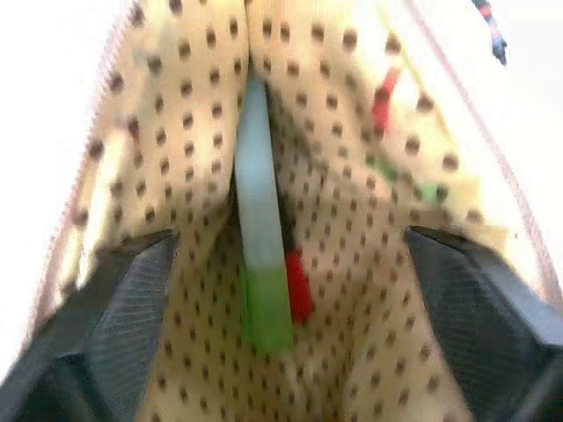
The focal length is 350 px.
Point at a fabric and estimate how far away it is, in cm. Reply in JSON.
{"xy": [364, 171], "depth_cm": 11.9}
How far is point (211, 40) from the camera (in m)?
0.10
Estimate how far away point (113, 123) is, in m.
0.08
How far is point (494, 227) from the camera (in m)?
0.08
